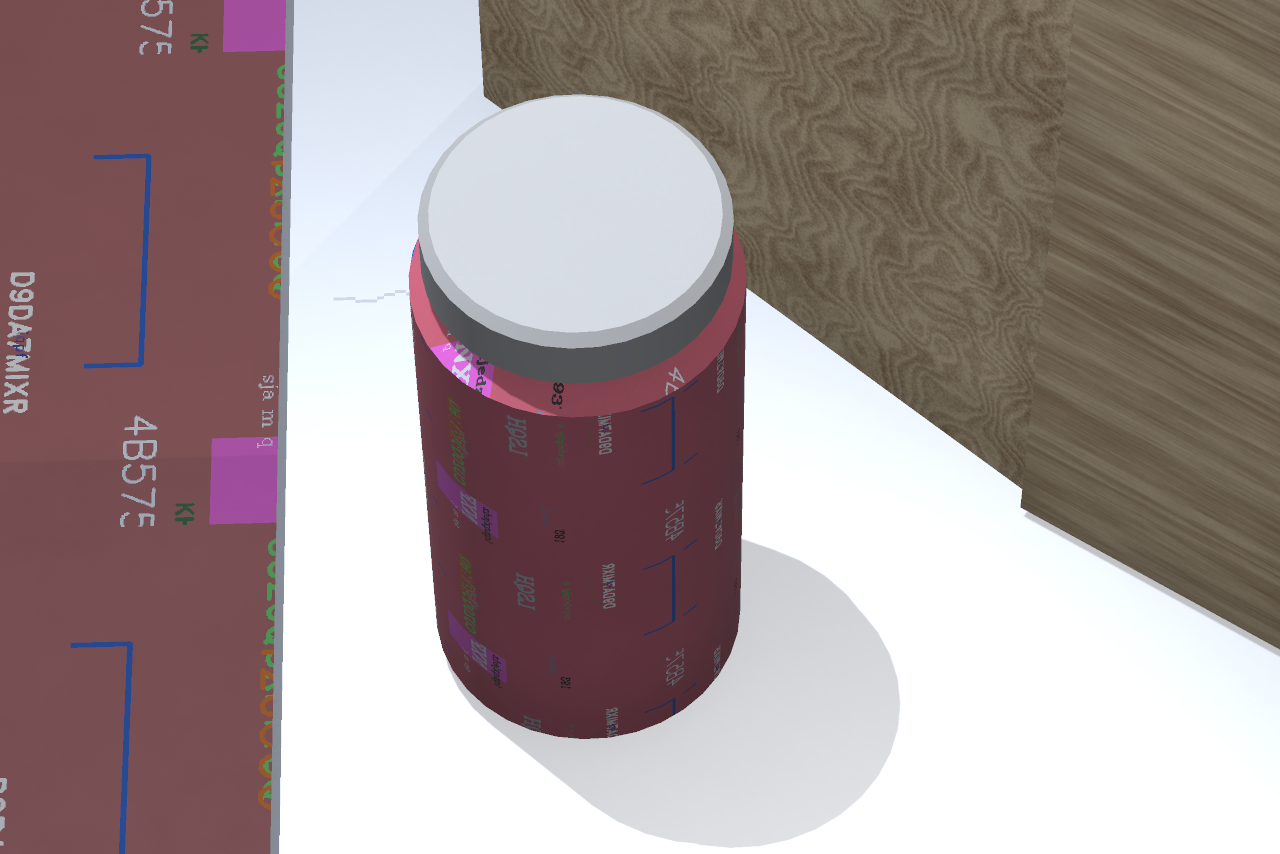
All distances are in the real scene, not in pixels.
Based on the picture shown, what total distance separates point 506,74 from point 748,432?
0.100 meters

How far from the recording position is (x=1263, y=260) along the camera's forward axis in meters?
0.855

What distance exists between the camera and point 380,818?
93.2cm

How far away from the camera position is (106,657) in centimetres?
195.4

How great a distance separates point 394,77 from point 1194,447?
0.722 feet

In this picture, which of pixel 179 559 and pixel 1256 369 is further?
pixel 179 559

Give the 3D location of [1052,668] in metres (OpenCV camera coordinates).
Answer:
(0.084, 0.049, 0.950)

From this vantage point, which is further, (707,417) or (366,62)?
(366,62)

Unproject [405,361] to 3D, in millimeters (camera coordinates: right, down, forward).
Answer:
(-50, -14, 994)

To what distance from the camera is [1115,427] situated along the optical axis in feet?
3.036

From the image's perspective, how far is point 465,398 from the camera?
84.9cm

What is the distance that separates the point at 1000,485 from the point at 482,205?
0.177m

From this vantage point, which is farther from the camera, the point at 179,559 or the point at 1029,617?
the point at 179,559

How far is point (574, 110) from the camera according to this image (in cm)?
85.4

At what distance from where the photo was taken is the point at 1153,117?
2.768 feet

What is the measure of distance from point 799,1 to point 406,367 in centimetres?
13.5

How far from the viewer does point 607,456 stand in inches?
33.53
